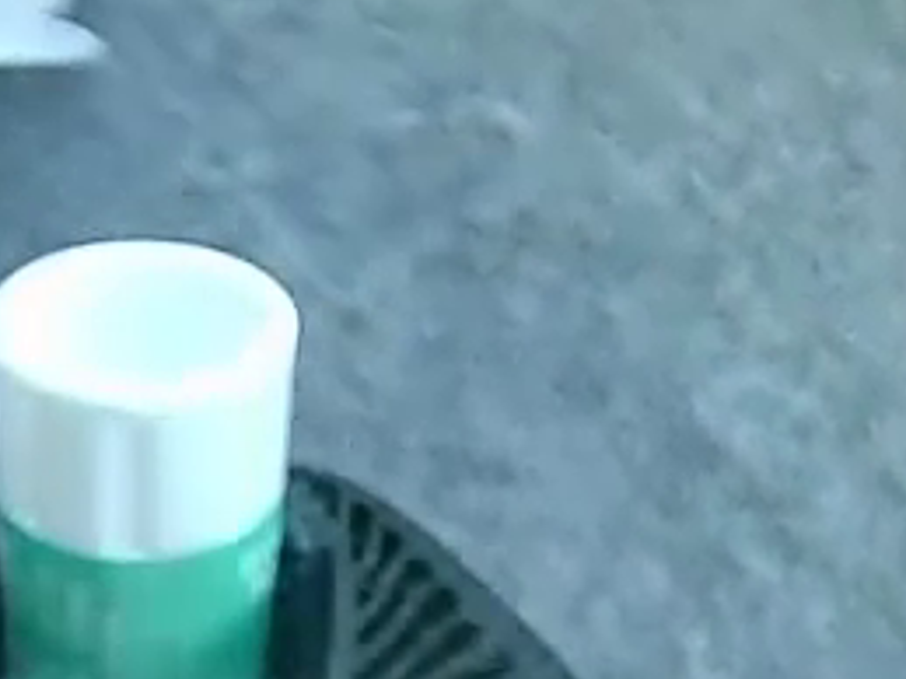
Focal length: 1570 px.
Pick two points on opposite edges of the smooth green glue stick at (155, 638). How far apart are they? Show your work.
True size ≈ 1.9 cm
Edge pixels: (8, 638), (264, 638)
Apparent size = 264 − 8 = 256 px
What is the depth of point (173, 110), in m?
0.274
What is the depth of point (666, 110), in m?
0.269
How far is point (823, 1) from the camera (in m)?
0.275
